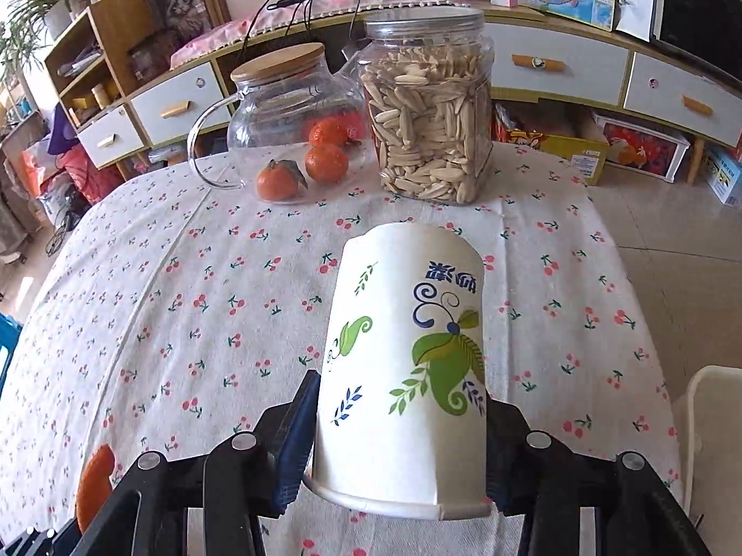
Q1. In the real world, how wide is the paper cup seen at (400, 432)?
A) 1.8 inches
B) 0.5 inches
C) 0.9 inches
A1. A

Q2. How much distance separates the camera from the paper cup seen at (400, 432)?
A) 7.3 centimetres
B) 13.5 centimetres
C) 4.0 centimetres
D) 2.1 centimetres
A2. A

